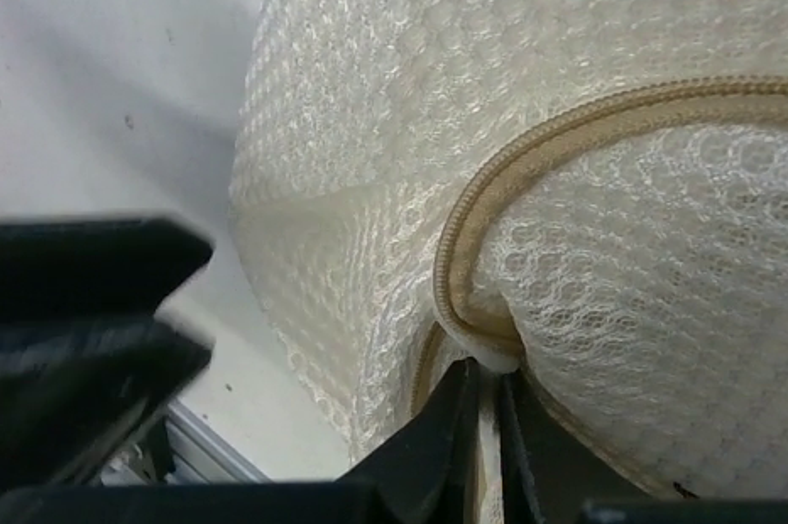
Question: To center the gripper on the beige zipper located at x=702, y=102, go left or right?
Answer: Right

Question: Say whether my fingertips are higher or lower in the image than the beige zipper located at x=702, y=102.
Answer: Lower

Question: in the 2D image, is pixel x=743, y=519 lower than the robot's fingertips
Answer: Yes

